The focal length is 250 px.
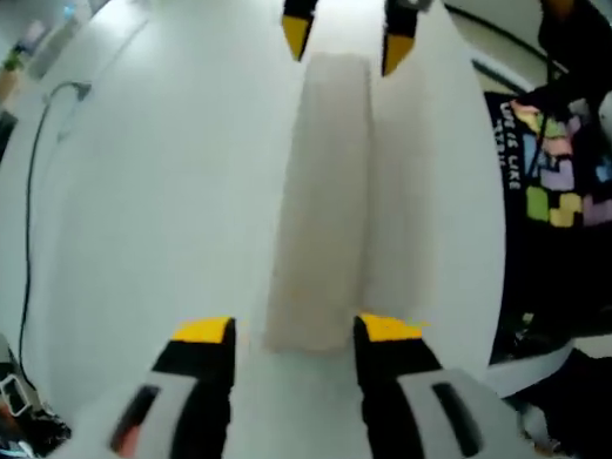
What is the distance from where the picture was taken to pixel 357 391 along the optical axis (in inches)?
5.88

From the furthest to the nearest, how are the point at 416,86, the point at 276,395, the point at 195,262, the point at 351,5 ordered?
1. the point at 351,5
2. the point at 416,86
3. the point at 195,262
4. the point at 276,395

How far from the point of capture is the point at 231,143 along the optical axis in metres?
0.196

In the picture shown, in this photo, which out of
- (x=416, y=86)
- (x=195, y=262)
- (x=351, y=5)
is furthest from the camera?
(x=351, y=5)

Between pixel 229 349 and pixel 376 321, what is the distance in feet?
0.208

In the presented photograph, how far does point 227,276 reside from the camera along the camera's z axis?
17.2cm

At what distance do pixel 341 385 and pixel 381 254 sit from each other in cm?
10.1

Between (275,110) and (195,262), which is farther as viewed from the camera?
(275,110)

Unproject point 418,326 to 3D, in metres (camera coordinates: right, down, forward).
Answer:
(0.083, 0.073, 0.158)

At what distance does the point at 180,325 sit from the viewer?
0.166 metres

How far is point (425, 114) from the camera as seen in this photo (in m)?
0.193

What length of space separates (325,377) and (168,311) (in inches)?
5.14

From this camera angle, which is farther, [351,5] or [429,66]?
[351,5]

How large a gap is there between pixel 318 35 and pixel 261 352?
0.326m

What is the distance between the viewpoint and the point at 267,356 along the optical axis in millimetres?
159

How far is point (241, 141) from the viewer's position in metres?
0.196

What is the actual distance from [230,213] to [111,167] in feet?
0.551

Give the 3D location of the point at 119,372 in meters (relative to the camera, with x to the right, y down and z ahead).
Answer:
(-0.176, 0.145, 0.155)

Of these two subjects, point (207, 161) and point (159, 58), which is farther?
point (159, 58)

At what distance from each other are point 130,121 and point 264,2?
10.60 inches

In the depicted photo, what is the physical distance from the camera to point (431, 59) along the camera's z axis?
0.209 meters

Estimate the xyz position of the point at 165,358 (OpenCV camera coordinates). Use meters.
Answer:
(-0.050, 0.048, 0.069)

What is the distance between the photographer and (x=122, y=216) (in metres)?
0.189
